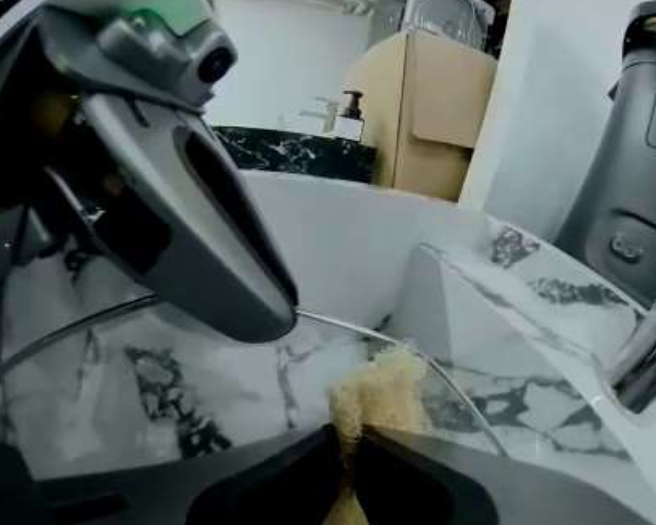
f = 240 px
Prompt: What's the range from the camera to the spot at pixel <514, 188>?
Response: 52.9 cm.

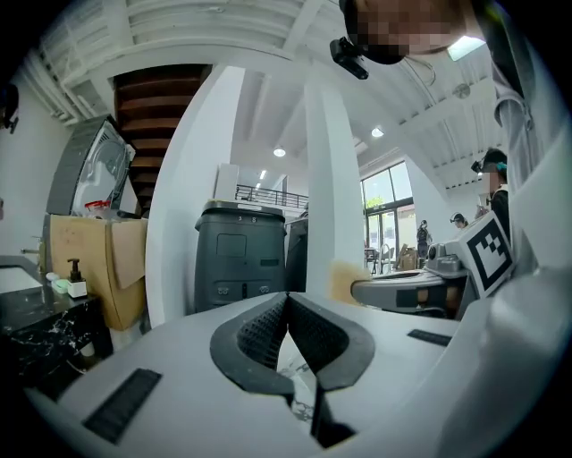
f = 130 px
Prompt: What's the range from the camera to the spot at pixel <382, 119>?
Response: 278.7 cm.

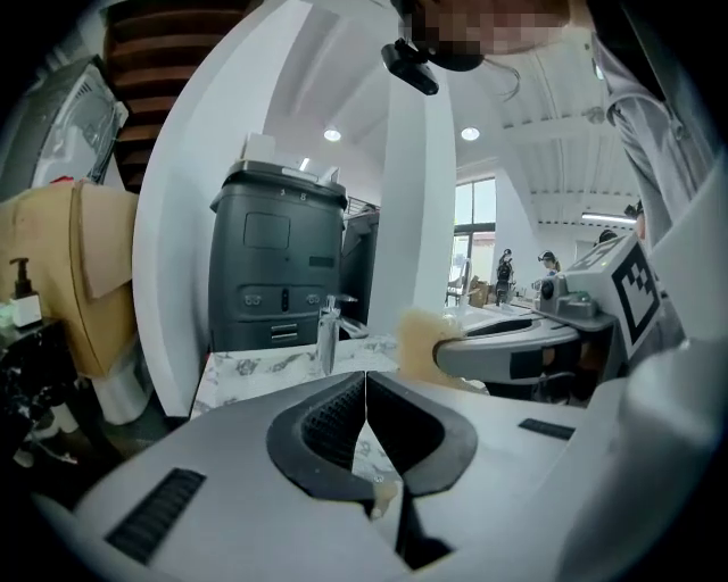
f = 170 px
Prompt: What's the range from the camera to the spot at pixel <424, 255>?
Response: 56.6 cm.

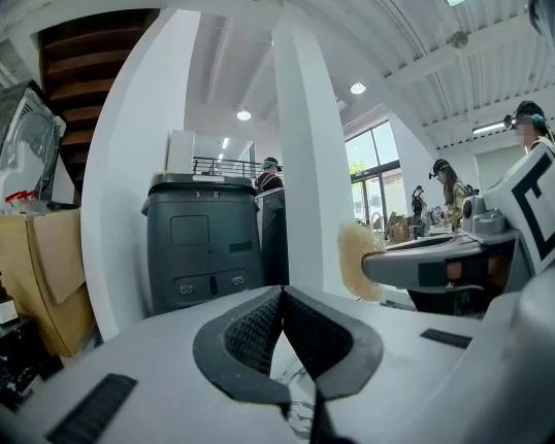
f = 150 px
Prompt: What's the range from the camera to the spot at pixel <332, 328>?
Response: 6.8 cm.

